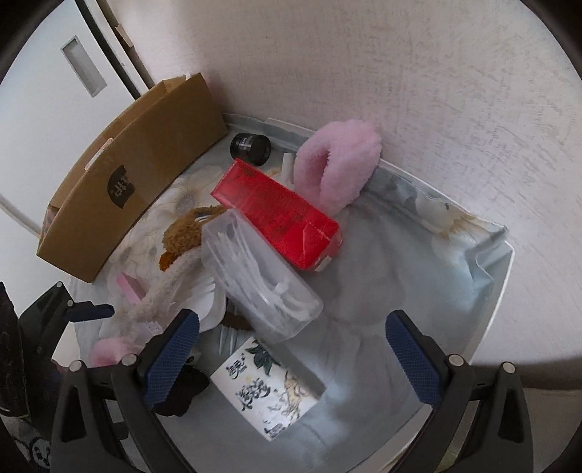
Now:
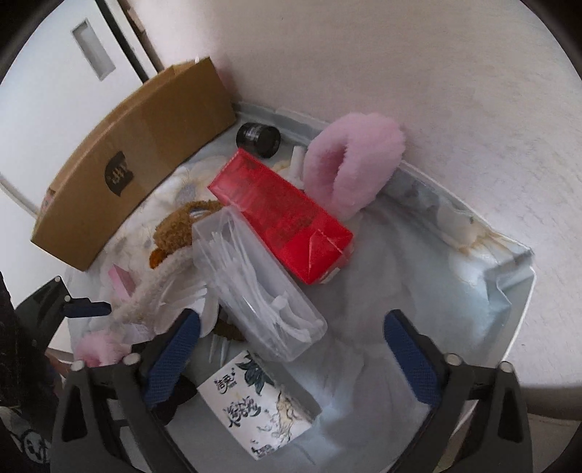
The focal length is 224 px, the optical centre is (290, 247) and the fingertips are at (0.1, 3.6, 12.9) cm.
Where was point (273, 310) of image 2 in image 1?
[275, 295]
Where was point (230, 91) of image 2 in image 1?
[220, 105]
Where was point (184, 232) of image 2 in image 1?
[191, 235]
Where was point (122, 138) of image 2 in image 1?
[122, 153]
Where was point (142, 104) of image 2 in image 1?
[139, 119]
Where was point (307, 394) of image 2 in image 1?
[312, 374]
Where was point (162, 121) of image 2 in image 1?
[159, 135]
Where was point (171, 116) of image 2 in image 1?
[167, 131]
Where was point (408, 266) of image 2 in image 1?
[394, 252]
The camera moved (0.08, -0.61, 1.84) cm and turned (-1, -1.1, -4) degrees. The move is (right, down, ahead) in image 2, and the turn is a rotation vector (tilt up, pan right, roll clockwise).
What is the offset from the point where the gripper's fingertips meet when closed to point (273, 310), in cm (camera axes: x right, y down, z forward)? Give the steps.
Same point in image 1: (275, 295)
Lens distortion: small
Without the rotation = (275, 295) rotated by (1, 1.1, 4) degrees = (276, 290)
Parallax in y = 290 - 310 = -20 px
Pixels from centre = 290 - 247 = 43 px
Depth = (focal length * move down - pixels from centre * move ahead) / parallax = (224 * (-0.61) - 43 * 1.84) / (-20) = (-136.64 - 79.12) / (-20) = -215.76 / (-20) = 10.8 cm
Right of the camera = (x - centre x) * depth / focal length = (273 - 290) * 10.8 / 224 = -0.8 cm
Down from the camera = (y - centre y) * depth / focal length = (310 - 247) * 10.8 / 224 = 3.0 cm
Offset = (right, down, depth) - fingertips = (-0.8, 3.0, 10.8) - (0.1, 3.6, 12.9) = (-0.9, -0.6, -2.1) cm
Would the fingertips close on that exact spot? maybe
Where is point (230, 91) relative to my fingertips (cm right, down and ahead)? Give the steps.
Same point in image 1: (220, 105)
Lens distortion: too large to triangulate
Estimated depth: about 21.8 cm
Right of the camera: about -7.3 cm
Down from the camera: about -19.1 cm
Offset = (right, down, depth) - fingertips = (-7.3, -19.1, 21.8) - (0.1, 3.6, 12.9) = (-7.4, -22.7, 8.9) cm
Would the fingertips close on that exact spot? no
